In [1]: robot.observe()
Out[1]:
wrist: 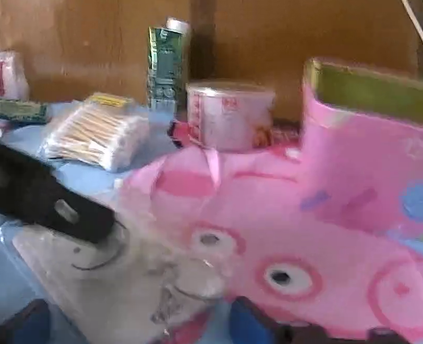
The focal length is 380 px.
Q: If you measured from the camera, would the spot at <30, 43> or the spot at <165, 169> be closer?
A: The spot at <165, 169>
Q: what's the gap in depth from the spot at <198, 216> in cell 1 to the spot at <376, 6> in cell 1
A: 27.6 centimeters
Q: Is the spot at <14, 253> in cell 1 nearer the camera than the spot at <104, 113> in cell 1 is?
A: Yes
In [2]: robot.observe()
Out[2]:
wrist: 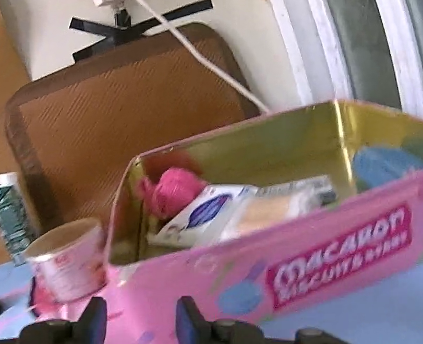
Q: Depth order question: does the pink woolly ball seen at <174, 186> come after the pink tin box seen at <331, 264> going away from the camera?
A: Yes
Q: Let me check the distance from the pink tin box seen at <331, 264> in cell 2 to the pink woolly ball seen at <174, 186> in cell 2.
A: 22.6 centimeters
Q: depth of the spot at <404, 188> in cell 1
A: 21.5 centimeters
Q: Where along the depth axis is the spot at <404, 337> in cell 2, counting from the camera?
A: 19.6 centimeters
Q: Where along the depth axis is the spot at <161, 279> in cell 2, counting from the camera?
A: 22.7 centimeters
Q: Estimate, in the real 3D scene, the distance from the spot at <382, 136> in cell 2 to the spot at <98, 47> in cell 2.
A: 41.3 centimeters
